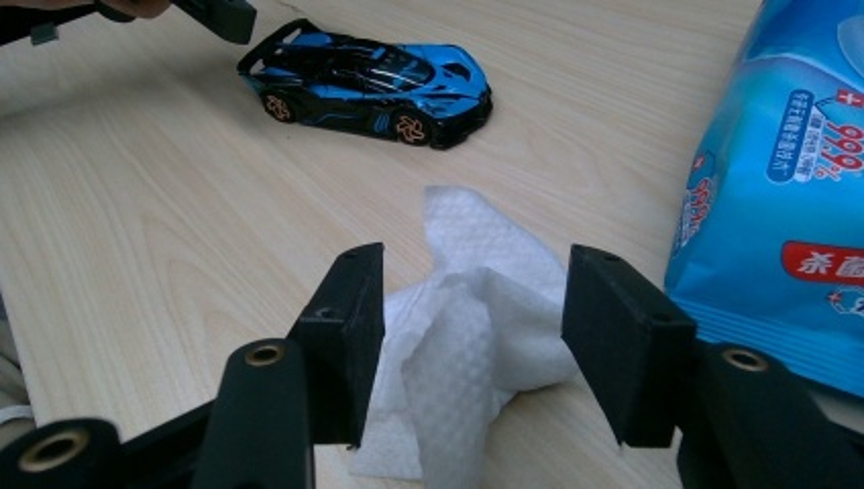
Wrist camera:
(1) To get the wipe at (767,261) over to the car at (400,92), would it have to go right or left in the image?
Solution: left
(2) Relative to where the wipe at (767,261) is, is the car at (400,92) farther from the lens or closer to it?
Solution: farther
(3) In the image, should the car at (400,92) move up or down to reach the wipe at (767,261)?
Solution: down
